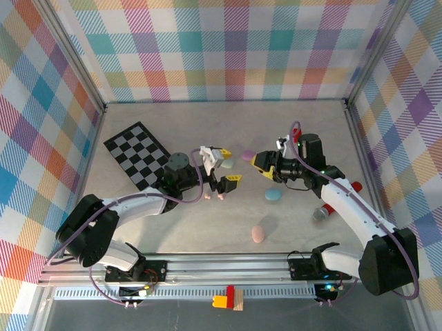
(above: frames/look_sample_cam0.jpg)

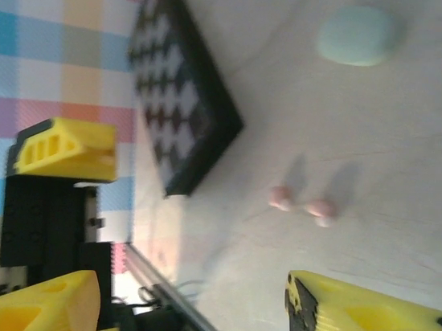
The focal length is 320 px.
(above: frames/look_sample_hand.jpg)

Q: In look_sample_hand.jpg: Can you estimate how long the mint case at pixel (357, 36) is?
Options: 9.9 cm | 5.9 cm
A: 5.9 cm
